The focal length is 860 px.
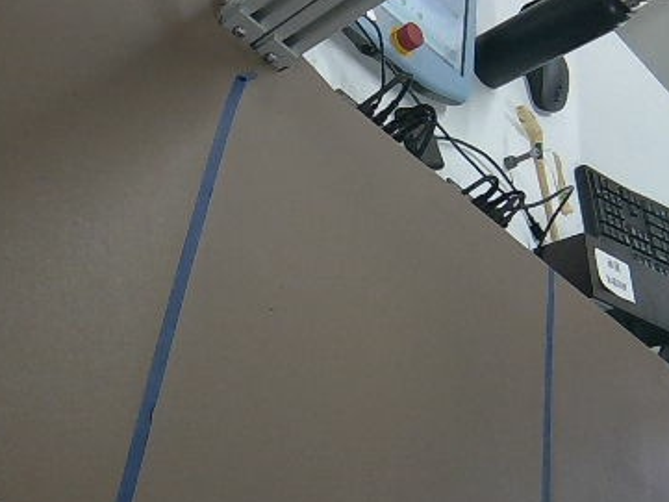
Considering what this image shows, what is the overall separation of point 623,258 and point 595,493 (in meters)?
0.371

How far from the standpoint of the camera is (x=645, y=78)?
1.535 meters

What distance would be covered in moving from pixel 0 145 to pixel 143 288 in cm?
11.6

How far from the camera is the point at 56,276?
1.522 ft

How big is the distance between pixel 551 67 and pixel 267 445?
821 mm

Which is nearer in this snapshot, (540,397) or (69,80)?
(69,80)

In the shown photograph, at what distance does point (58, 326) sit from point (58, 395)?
0.122 ft

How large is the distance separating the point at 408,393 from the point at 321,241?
0.434 ft

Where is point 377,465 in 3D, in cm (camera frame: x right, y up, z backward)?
(2.9, -14.9, -60.8)

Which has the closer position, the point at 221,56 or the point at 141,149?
the point at 141,149

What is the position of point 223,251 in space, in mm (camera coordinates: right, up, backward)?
(-73, 0, -561)

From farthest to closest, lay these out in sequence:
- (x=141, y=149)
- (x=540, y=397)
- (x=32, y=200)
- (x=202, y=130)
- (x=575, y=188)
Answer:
(x=575, y=188) > (x=540, y=397) > (x=202, y=130) > (x=141, y=149) > (x=32, y=200)

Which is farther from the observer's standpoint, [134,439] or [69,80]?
[69,80]

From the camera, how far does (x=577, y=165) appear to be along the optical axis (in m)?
1.232

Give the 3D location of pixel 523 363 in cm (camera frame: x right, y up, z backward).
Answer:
(16.5, -10.0, -78.4)

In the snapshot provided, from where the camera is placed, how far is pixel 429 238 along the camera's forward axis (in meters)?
0.737

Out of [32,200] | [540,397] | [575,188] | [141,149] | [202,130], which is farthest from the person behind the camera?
[575,188]

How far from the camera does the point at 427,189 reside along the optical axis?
75.7cm

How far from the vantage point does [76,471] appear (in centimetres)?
44.0

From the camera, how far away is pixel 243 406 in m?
0.536

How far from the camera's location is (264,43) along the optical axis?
62.5 cm

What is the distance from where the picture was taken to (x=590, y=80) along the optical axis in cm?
136.0

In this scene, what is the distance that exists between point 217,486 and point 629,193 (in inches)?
37.69
